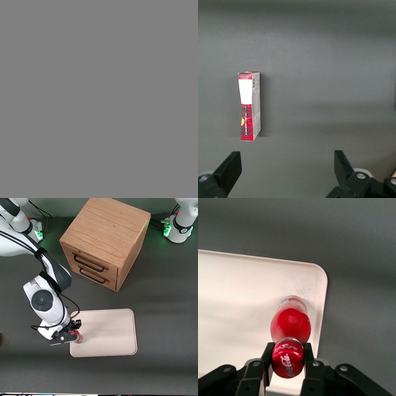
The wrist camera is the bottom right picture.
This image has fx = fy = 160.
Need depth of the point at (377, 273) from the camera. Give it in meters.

0.319m

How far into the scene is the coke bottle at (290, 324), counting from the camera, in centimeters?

17.0cm

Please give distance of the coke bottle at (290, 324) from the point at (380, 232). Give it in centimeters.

27.8cm

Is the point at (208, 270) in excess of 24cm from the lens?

yep

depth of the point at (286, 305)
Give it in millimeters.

221mm

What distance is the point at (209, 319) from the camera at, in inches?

13.1in

